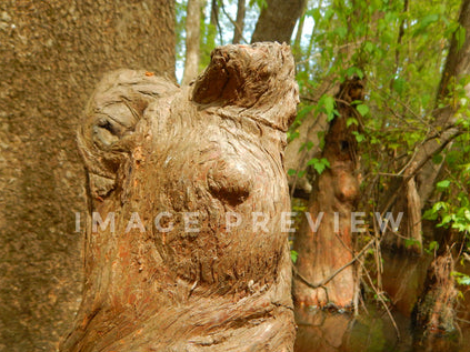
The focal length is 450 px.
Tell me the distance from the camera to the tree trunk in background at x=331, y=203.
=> 2.54 m
